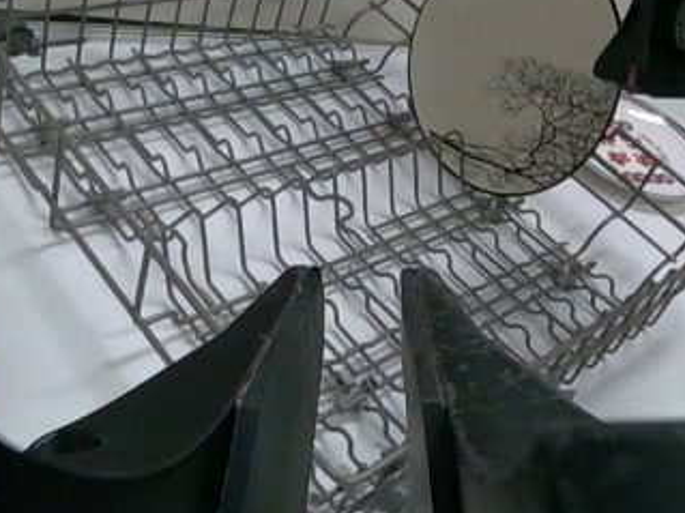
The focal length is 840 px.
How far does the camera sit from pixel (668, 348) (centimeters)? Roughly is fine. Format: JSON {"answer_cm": 64}
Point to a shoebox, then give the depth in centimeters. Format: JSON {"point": null, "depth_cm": null}
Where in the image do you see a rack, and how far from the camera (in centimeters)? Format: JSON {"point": [235, 132], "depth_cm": 68}
